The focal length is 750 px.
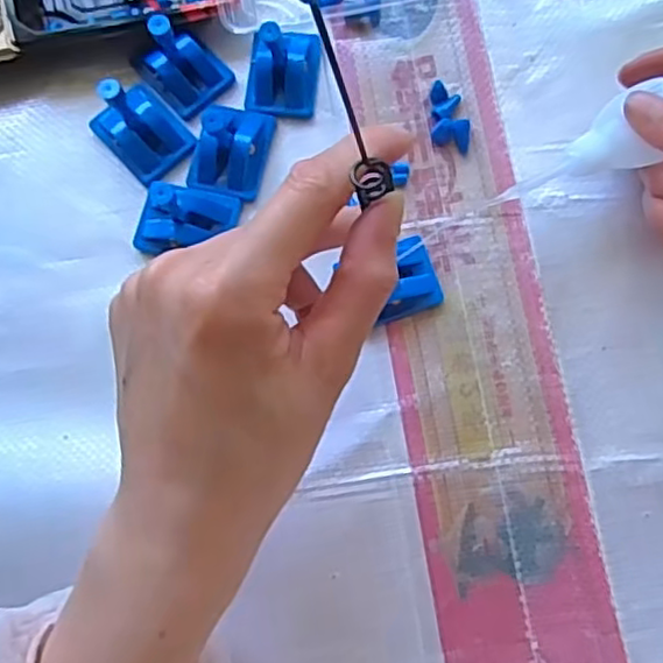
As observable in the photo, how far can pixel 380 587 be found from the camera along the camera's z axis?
1.082 feet

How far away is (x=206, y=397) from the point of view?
0.724 ft

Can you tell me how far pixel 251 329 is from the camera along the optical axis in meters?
0.216

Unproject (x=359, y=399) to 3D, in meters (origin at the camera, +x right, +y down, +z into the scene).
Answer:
(0.014, 0.030, 0.343)

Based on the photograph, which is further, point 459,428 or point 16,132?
point 16,132

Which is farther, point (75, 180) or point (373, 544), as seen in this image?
point (75, 180)

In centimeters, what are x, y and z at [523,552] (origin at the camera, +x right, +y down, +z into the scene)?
(8.3, 9.4, 32.3)

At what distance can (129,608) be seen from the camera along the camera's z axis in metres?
0.246

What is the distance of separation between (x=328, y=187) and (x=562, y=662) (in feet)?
0.736

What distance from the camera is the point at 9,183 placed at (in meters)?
0.376

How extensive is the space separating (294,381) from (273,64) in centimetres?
19.2

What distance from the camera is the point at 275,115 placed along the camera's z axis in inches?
14.42

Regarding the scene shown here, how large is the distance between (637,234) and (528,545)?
15.2cm

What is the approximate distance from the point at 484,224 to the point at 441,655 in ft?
0.623

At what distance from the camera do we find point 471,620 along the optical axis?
12.73 inches

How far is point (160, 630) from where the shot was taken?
24.5 cm

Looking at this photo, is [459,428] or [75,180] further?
[75,180]

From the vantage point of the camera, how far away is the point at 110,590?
24.9 cm

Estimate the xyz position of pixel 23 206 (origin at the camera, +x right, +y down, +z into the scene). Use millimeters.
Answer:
(-146, -61, 373)

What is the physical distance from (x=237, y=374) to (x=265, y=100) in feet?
0.629

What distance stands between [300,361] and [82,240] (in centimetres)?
18.2
